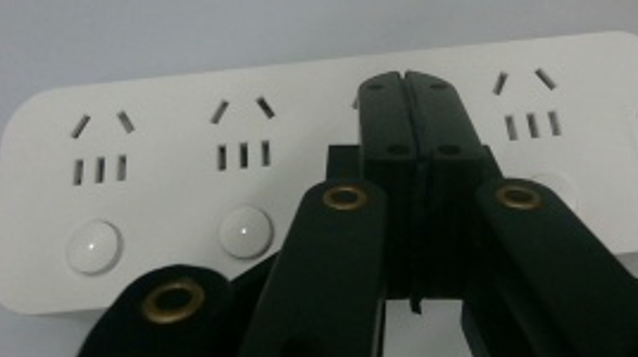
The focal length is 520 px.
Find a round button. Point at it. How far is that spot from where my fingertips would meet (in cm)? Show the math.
Where the fingertips would meet: pixel (389, 118), depth ≈ 10.8 cm
Round button: pixel (91, 251), depth ≈ 14.0 cm
Forward = object depth − fingertip depth = 14.0 − 10.8 = 3.2 cm
Right of the fingertips ≈ -8.0 cm
Down from the fingertips ≈ 3.5 cm
Straight-line distance = √(forward² + right² + down²) = √(3.2² + (-8.0)² + 3.5²) = 9.3 cm
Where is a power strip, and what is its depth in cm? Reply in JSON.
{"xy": [158, 170], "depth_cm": 14.9}
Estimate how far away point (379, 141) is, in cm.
8.8
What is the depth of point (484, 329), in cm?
7.6
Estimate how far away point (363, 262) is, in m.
0.063
